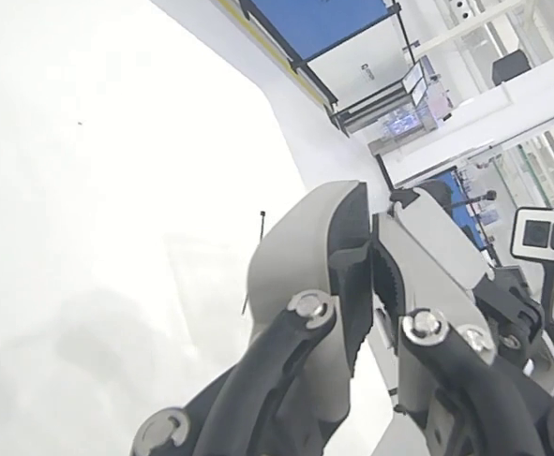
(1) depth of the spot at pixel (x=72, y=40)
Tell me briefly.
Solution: In this image, the depth of the spot at pixel (x=72, y=40) is roughly 0.373 metres.
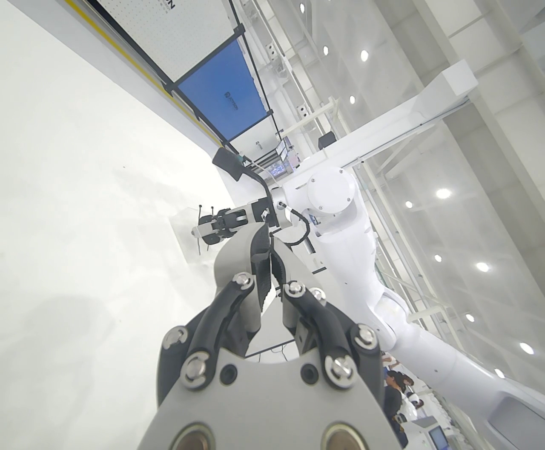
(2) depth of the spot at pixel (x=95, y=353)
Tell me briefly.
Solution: In this image, the depth of the spot at pixel (x=95, y=353) is roughly 0.171 metres.
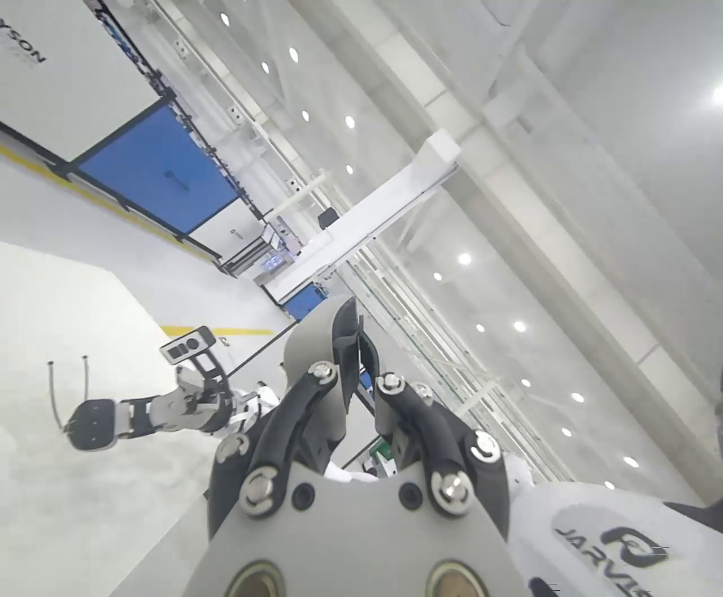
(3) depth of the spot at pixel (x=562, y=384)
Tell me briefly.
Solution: In this image, the depth of the spot at pixel (x=562, y=384) is roughly 3.628 metres.
